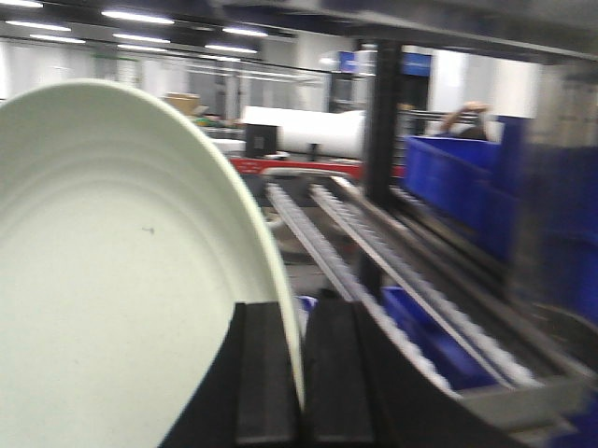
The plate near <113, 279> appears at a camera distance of seventeen centimetres.
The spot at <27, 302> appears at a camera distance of eighteen centimetres.
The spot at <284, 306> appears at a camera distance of ten centimetres.
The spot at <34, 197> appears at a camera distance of eighteen centimetres.
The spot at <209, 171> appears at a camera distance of fourteen centimetres.
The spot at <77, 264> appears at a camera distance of eighteen centimetres.
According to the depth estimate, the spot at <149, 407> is sixteen centimetres from the camera.
